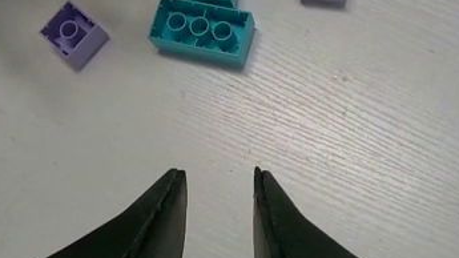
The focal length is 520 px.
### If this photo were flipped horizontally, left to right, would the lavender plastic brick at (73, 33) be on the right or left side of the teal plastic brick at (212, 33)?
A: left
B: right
B

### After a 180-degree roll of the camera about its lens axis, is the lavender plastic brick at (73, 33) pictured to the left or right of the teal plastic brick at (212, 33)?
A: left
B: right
B

